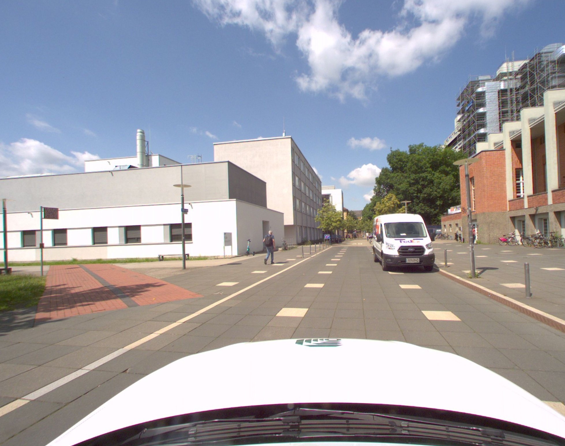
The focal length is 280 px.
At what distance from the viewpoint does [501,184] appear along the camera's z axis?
24536 millimetres

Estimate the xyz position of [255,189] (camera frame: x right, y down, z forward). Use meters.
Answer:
(-2.79, -3.61, 31.46)

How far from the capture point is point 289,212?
135 feet

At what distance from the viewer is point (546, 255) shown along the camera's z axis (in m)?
12.8

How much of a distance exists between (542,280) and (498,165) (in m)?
23.1

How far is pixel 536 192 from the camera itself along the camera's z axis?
23686 mm

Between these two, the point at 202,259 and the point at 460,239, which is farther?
the point at 460,239

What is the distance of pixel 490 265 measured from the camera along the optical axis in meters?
10.8

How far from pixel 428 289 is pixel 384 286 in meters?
1.17

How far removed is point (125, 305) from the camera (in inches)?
255

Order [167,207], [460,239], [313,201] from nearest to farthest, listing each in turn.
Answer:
[167,207] < [460,239] < [313,201]

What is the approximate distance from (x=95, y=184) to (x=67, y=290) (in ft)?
75.9

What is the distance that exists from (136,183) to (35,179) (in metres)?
11.1

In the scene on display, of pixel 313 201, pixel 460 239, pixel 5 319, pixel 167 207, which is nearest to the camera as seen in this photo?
pixel 5 319

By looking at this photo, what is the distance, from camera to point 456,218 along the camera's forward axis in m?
40.1

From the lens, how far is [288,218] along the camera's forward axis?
4127 centimetres

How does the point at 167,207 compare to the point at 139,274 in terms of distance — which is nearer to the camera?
the point at 139,274

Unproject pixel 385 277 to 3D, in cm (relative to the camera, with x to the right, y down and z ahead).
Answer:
(356, 184, 915)

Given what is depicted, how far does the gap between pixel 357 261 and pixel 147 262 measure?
1498 centimetres

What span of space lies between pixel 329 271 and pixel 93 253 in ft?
76.2

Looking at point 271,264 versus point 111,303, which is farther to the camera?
point 271,264

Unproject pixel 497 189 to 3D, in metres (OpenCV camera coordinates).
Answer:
(20.54, -3.20, 24.61)

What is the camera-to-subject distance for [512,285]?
6868mm
